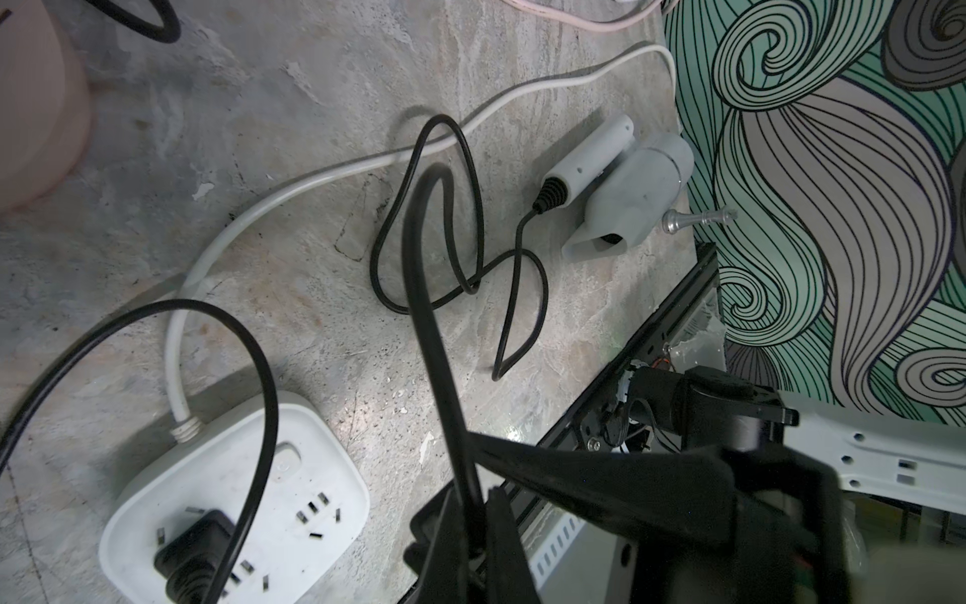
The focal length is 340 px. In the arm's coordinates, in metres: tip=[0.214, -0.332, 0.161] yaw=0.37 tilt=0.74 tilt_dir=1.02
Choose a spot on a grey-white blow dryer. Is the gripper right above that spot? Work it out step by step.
Grey-white blow dryer: at (627, 177)
Where the gripper would land: (337, 383)
Offset right in the image ≈ 0.244 m
Offset up in the image ≈ 0.153 m
Image right, in the arm's axes = (cos(yaw), sin(yaw)) = (cos(0.37), sin(0.37)) = (0.932, 0.362)
Image up, in the arm's axes = (-sin(yaw), cos(yaw)) = (-0.362, 0.932)
Move = offset right × image right + offset up × image up = 0.244 × (0.932, 0.362) + 0.153 × (-0.362, 0.932) = (0.172, 0.231) m
Target = tip + move = (0.214, -0.332) + (0.172, 0.231) = (0.386, -0.101) m
Distance to move = √(0.172² + 0.231²) = 0.288 m
Lined up (within 0.02 m)? 0.288 ≥ 0.02, so no
